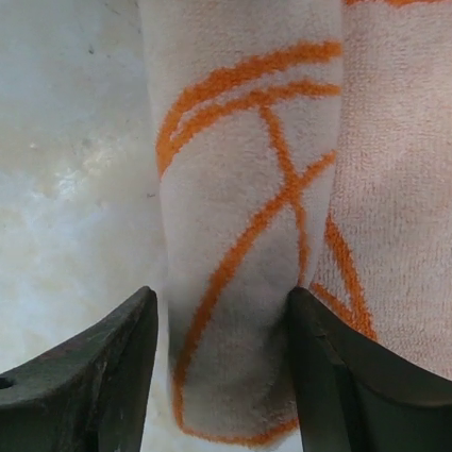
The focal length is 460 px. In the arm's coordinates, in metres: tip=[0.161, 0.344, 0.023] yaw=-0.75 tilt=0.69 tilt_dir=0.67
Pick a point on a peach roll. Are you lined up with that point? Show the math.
Peach roll: at (232, 240)
Going straight down, the gripper lands at: (224, 296)
Error right in the picture ≈ 0.000 m
Error up in the picture ≈ 0.022 m
Picture right, in the arm's axes = (cos(yaw), sin(yaw)) = (cos(-0.75), sin(-0.75)) = (0.732, -0.682)
Picture up, in the arm's axes = (-sin(yaw), cos(yaw)) = (0.682, 0.732)
Move = error right × picture right + error up × picture up = 0.000 × (0.732, -0.682) + 0.022 × (0.682, 0.732) = (0.015, 0.016) m
New position = tip + move = (0.161, 0.344) + (0.015, 0.016) = (0.176, 0.360) m
Distance to move = √(0.015² + 0.016²) = 0.022 m
Lined up (within 0.02 m)? 0.022 ≥ 0.02, so no
